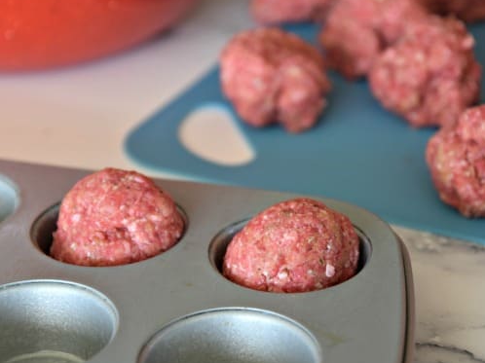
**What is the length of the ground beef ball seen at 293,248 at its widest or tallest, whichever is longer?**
5.3 centimetres

